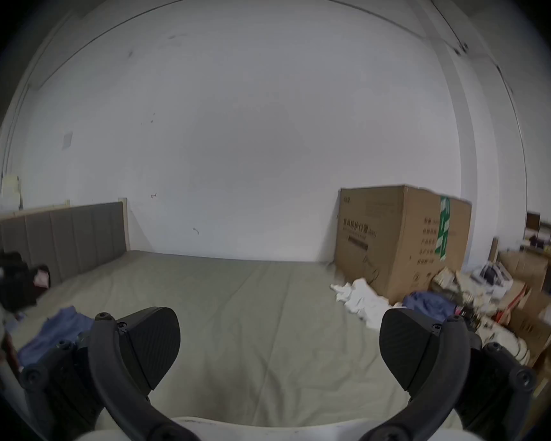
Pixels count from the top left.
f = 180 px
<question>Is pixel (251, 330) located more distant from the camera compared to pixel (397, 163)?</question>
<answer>no</answer>
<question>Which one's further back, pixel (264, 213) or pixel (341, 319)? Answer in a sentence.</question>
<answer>Pixel (264, 213) is farther.</answer>
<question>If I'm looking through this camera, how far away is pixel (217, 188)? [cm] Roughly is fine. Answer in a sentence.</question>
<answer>It's roughly 110 centimetres from the lens.</answer>
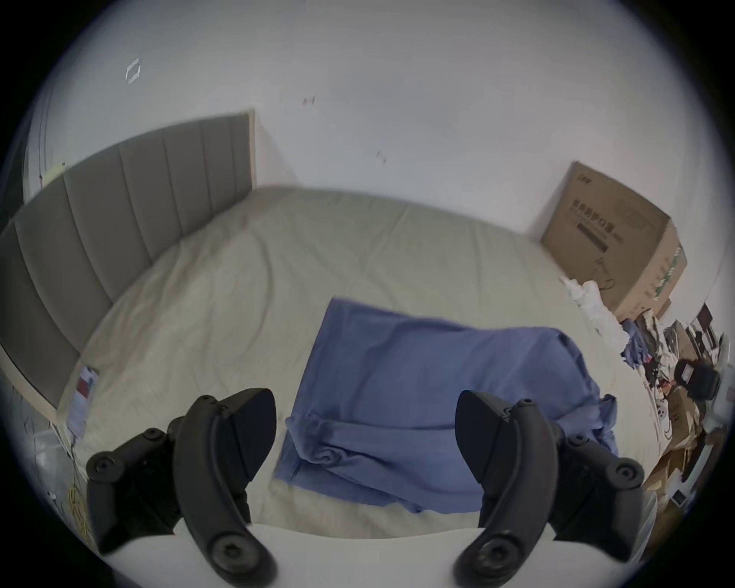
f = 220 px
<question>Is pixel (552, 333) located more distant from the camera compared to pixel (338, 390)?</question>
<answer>yes</answer>
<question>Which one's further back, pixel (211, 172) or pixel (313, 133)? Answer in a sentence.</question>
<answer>Pixel (313, 133) is farther.</answer>
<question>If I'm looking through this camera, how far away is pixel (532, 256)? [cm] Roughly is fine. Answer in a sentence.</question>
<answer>It's roughly 72 centimetres from the lens.</answer>
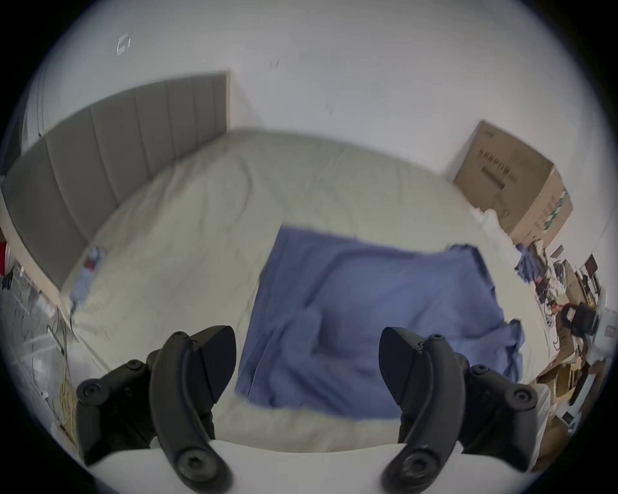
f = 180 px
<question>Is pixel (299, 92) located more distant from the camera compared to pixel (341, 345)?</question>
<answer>yes</answer>
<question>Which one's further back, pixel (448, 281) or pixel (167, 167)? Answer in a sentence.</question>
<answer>Pixel (167, 167) is farther.</answer>
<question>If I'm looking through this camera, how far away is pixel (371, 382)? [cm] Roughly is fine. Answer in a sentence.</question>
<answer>It's roughly 20 centimetres from the lens.</answer>
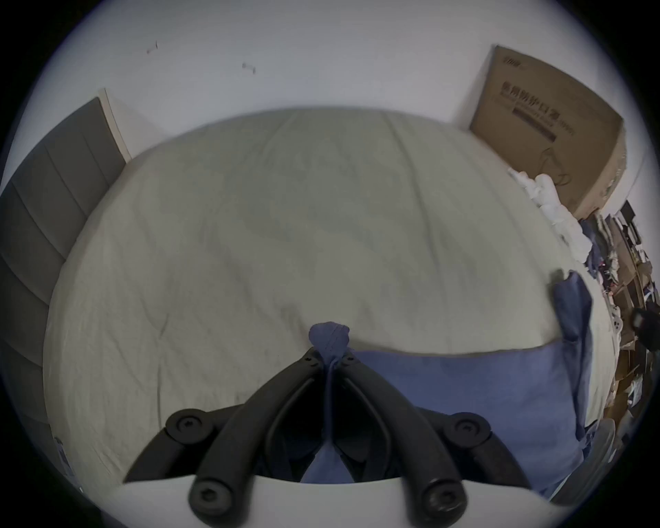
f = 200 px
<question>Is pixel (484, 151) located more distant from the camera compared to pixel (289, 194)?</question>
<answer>yes</answer>
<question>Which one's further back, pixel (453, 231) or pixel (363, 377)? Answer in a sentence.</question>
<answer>Pixel (453, 231) is farther.</answer>
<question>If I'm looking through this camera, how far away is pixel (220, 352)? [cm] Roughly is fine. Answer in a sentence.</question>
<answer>It's roughly 14 centimetres from the lens.</answer>
